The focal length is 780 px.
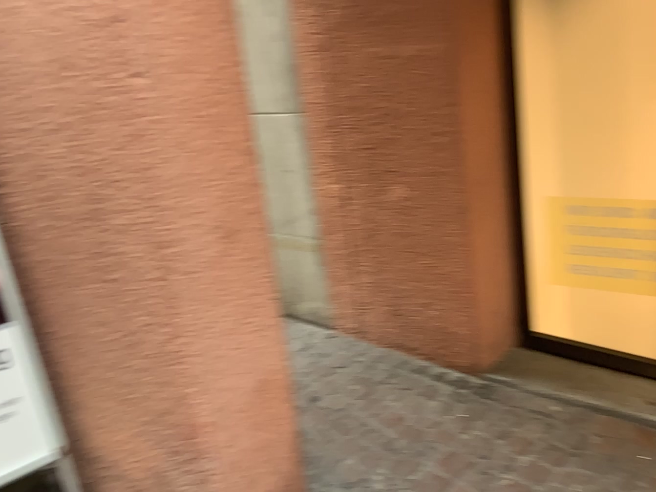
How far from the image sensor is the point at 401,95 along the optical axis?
8.37 feet

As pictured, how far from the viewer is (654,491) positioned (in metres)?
2.09

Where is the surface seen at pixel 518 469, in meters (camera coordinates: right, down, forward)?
(0.55, 0.65, 2.24)

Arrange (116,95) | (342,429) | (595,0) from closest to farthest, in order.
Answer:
(116,95)
(342,429)
(595,0)

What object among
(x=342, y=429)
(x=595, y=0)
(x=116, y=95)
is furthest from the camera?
(x=595, y=0)

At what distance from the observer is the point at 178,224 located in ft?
5.53

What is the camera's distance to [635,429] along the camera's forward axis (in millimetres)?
2352

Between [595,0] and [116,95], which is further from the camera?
[595,0]

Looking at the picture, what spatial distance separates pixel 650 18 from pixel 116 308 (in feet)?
7.46

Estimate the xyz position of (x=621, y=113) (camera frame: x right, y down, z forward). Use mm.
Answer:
(1189, -536, 3088)

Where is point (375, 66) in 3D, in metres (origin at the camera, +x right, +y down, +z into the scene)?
(0.16, -0.60, 2.56)

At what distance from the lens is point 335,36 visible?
2.63 m

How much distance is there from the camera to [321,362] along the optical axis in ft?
9.54

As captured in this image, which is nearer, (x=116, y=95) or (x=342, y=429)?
(x=116, y=95)

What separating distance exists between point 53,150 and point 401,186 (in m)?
1.27

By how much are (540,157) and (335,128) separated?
1095 mm

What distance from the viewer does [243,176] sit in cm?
297

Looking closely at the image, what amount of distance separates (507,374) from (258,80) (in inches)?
56.1

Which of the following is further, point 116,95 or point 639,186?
point 639,186

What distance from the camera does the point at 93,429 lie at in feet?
6.44

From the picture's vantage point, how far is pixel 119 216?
1.66m

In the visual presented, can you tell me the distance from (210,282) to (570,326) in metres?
2.19

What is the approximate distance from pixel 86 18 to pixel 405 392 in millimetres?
1663
